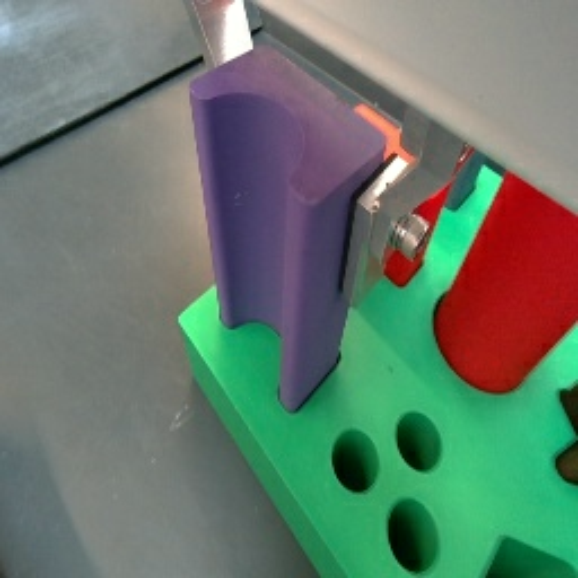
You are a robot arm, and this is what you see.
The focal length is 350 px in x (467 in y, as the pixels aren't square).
Q1. Which is farther from the spot the photo was taken from, the spot at pixel (64, 414) or the spot at pixel (127, 132)? Reply in plain English.
A1. I'd go with the spot at pixel (127, 132).

Q2. What's the z-distance of the spot at pixel (389, 224) from the camera (millimeters)? Reply in plain English.
A2. I'd estimate 107mm.

Q3. How far into the scene is the spot at pixel (34, 434), counting from the camera (millimeters)? Reply in plain English.
A3. 213mm from the camera.

Q4. What is the depth value of the spot at pixel (57, 518) (millimeters)? Reply in plain English.
A4. 193mm, roughly.

Q5. How far is the spot at pixel (473, 384) from me, looking through this camera (millimeters)? Reply in plain English.
A5. 180mm from the camera.

Q6. How distant is the spot at pixel (34, 434) from the spot at pixel (473, 384) (millimeters)? Reply in plain English.
A6. Close to 253mm.

Q7. For this image, is the spot at pixel (416, 513) less than 300mm away from the camera?
A7. yep

Q8. Any idea how far the spot at pixel (389, 224) is from the spot at pixel (57, 518) (millimeters)? Reply in plain English.
A8. About 210mm, straight-line.

